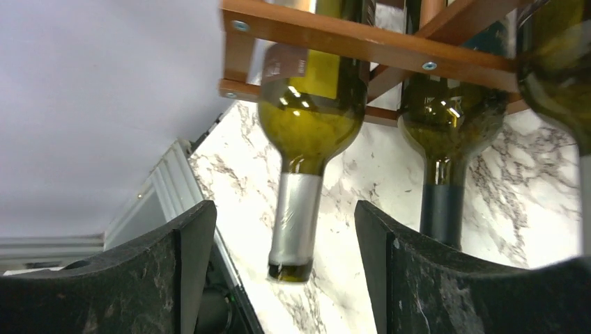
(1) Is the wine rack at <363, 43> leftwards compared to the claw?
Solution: no
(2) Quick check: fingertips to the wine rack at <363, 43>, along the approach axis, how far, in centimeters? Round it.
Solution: 7
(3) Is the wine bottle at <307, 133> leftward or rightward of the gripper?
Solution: right
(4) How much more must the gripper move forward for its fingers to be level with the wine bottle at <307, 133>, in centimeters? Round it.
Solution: 5
